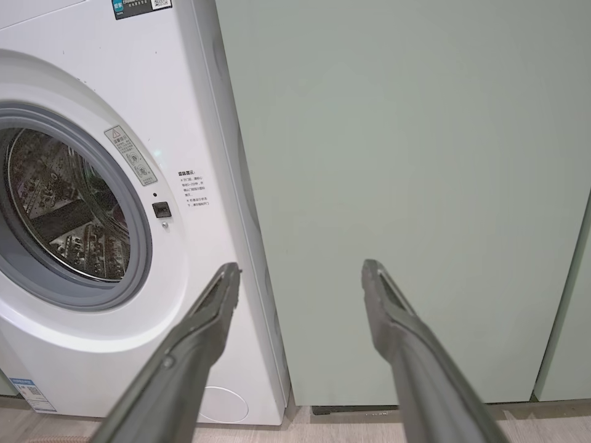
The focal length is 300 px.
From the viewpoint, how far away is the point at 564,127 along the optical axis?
13.21 inches

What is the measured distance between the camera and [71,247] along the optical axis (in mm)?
730

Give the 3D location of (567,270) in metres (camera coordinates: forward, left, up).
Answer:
(0.405, -0.380, -0.069)

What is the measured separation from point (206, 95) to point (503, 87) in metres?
0.340

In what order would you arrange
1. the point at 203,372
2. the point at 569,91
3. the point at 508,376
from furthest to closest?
1. the point at 508,376
2. the point at 569,91
3. the point at 203,372

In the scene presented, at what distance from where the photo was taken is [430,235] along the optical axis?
1.319 feet

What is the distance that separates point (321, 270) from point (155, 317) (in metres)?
0.316

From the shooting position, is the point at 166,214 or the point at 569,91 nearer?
the point at 569,91

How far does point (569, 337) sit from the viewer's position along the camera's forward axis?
17.71 inches

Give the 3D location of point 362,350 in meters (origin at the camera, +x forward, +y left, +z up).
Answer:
(0.495, -0.112, -0.215)

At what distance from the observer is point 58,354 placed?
0.583 m

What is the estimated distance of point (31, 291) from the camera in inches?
21.21

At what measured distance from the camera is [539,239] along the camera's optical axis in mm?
391

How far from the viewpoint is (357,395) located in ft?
1.775

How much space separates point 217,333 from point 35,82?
0.483 metres

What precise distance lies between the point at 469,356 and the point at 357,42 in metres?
0.495

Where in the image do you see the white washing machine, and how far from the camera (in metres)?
(90, 68), 0.348 metres

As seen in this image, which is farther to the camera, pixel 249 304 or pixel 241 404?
pixel 241 404
